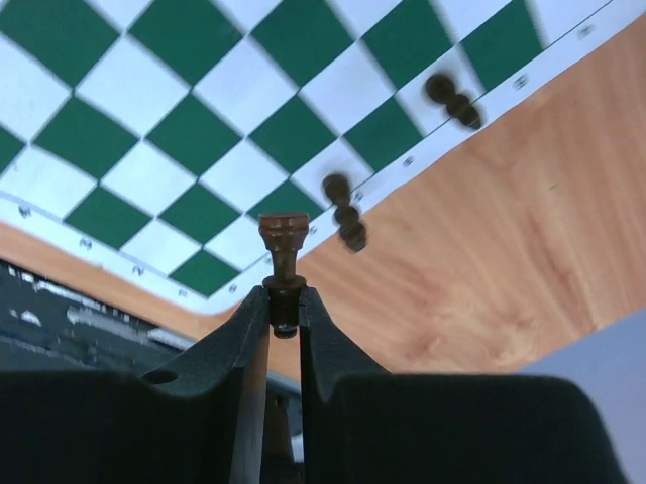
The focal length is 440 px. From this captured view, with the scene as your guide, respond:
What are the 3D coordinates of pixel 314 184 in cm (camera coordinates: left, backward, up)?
(0.5, -26.0, 3.5)

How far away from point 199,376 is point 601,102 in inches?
11.43

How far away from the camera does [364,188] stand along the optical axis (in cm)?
27.1

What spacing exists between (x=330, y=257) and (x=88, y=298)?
0.169 meters

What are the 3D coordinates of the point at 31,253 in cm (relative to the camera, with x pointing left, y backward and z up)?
(17.4, -24.9, -0.7)

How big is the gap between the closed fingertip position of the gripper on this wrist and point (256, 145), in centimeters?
11.2

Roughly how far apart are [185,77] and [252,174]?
2.59 inches

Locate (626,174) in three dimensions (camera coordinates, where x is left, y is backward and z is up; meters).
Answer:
(-0.217, -0.318, 0.048)

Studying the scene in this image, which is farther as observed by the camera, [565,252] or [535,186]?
[565,252]

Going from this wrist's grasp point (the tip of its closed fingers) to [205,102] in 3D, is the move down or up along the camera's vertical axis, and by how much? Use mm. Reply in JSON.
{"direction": "up", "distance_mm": 87}

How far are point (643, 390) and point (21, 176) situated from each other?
61.2 centimetres

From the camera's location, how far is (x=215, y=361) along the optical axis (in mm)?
80

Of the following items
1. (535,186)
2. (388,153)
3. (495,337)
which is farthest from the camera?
(495,337)

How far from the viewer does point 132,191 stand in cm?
23.5

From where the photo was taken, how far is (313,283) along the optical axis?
1.075ft

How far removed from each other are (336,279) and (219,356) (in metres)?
0.249

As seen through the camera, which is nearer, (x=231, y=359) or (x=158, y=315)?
(x=231, y=359)

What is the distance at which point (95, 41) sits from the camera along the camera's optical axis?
0.179 metres

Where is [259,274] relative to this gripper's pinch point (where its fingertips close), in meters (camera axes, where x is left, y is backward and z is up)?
(0.032, -0.157, -0.004)

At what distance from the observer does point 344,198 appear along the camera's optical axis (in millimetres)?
255

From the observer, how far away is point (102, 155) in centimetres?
21.6

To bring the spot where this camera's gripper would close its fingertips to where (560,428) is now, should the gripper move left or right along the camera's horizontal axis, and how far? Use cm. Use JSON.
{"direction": "right", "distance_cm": 3.0}

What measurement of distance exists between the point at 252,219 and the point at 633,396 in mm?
487

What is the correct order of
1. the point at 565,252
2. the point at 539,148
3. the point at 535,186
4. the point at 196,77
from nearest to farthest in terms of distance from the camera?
the point at 196,77, the point at 539,148, the point at 535,186, the point at 565,252

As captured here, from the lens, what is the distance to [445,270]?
13.83 inches

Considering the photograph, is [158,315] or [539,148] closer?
[539,148]

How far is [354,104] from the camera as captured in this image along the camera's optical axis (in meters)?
0.228
